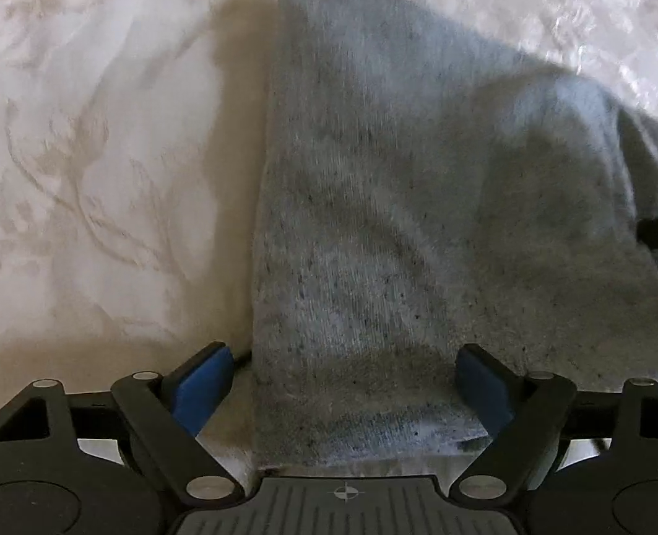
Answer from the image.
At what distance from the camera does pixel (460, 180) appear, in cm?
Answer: 16.3 centimetres
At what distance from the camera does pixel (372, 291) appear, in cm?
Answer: 14.2 centimetres
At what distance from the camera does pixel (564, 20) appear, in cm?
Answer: 28.1 centimetres
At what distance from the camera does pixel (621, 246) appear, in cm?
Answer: 15.9 centimetres
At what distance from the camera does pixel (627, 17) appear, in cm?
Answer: 31.6 centimetres
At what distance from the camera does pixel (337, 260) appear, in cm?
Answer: 14.3 centimetres
